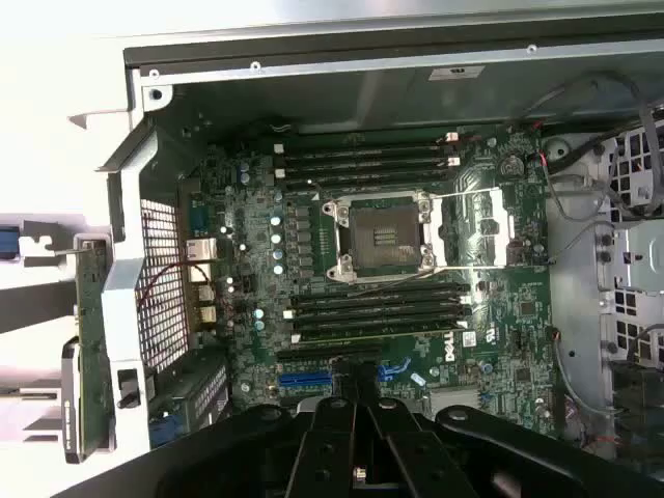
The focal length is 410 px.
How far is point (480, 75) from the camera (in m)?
0.246
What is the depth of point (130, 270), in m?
0.209
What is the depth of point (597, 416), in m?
0.360
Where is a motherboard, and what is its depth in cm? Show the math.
Position in the image: (386, 248)
Opposite edges: (190, 293), (548, 278)
Apparent size = sqrt((548 - 190)**2 + (293 - 278)**2) = 358 px
Real size ~ 30.4 cm
Distance from the camera = focal length * real size / apparent size = 410 * 30.4 / 358 = 34.8 cm
